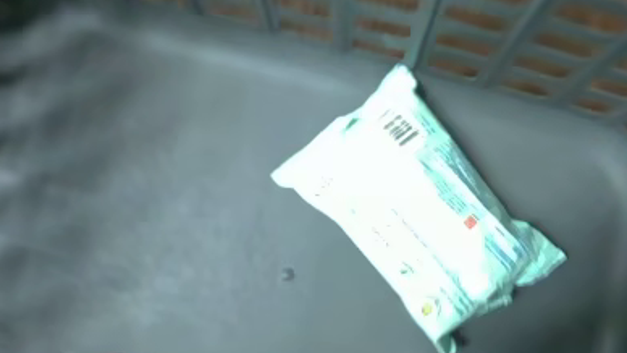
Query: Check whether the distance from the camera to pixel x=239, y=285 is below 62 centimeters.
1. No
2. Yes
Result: 2. Yes
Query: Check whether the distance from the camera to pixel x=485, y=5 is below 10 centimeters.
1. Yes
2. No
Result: 2. No
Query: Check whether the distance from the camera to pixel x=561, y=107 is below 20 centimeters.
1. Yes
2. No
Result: 2. No
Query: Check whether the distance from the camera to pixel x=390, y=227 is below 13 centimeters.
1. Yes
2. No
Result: 2. No
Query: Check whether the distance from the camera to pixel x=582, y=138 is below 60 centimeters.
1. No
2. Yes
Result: 2. Yes
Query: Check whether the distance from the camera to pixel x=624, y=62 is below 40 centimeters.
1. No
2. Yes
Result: 2. Yes
